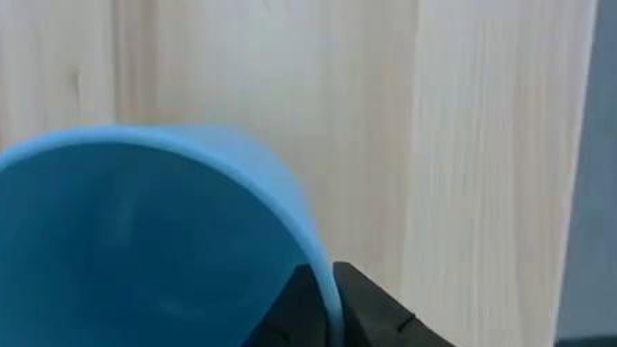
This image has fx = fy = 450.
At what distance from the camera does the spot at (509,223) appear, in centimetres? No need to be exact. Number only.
22
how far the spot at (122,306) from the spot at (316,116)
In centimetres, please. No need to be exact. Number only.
10
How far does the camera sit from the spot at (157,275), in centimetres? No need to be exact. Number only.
15
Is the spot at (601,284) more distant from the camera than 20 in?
Yes
